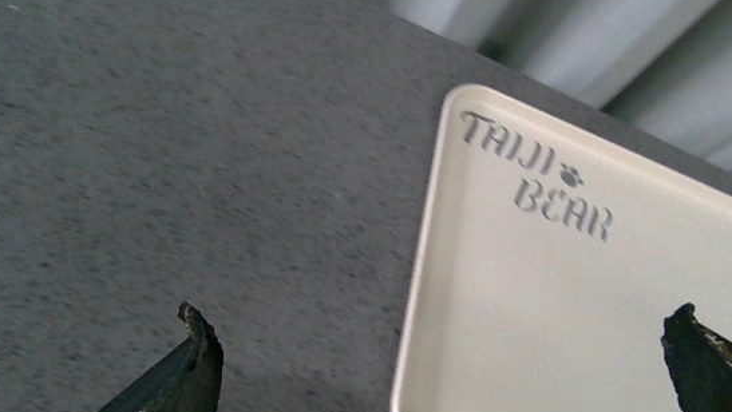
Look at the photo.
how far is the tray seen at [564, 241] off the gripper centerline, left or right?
Right by 119 mm
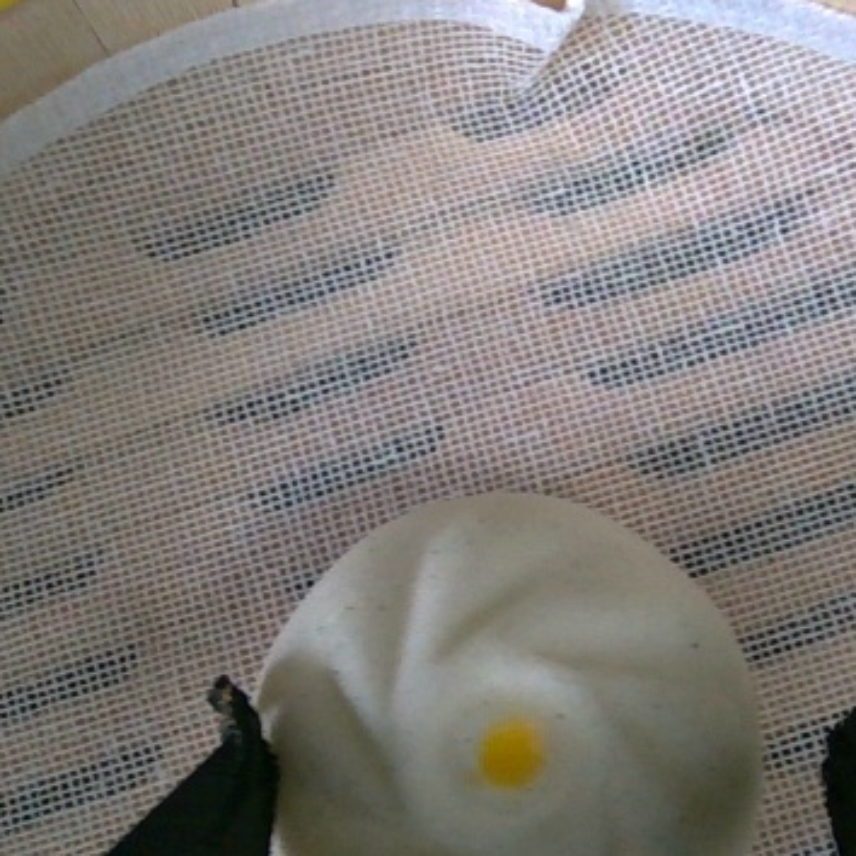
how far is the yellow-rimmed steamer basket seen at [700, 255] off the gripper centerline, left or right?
Right by 25 mm
